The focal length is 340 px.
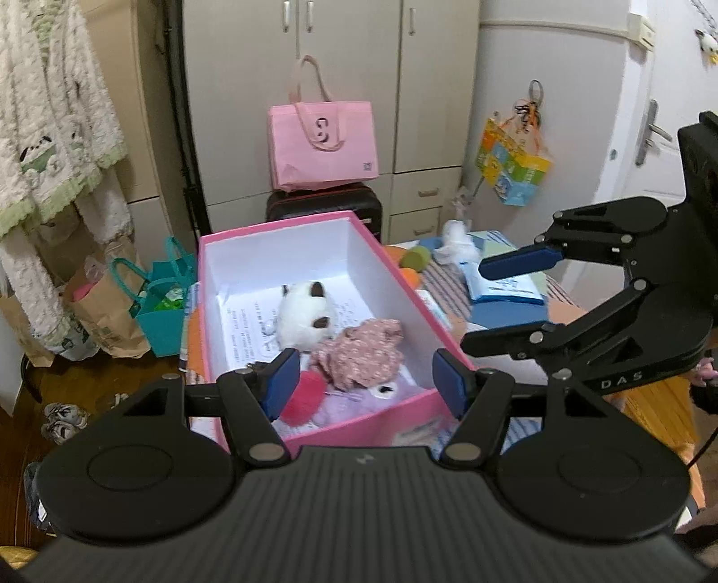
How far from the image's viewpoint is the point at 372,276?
16.30 inches

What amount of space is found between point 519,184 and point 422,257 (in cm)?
64.8

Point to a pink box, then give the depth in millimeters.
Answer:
(400, 287), 345 millimeters

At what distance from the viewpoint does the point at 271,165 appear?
100.5 cm

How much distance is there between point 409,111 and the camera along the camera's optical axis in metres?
1.096

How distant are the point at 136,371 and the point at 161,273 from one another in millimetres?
402

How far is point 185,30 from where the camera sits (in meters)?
0.650

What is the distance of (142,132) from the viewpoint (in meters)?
0.852

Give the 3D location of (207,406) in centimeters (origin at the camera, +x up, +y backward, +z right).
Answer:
(-3.9, -8.7, -4.6)

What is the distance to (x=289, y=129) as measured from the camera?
2.940 ft

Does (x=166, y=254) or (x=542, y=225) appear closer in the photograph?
(x=542, y=225)

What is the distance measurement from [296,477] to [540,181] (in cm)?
111.4

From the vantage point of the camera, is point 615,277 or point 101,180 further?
point 615,277

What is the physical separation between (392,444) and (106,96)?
1.094 m

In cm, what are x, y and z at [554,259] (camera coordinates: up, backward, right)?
(1.0, -18.7, 12.1)

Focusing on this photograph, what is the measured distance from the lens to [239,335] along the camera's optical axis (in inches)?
15.70

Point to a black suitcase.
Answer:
(326, 209)

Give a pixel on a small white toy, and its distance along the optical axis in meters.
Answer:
(456,242), 0.521 meters

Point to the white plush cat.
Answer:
(303, 314)

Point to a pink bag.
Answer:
(323, 144)

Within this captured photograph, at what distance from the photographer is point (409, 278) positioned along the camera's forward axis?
45.8 centimetres

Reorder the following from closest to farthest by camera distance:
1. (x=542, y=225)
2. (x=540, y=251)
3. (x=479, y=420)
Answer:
(x=479, y=420), (x=540, y=251), (x=542, y=225)

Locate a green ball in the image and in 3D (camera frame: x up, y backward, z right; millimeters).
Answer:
[418,258], at (27, -505, 84)
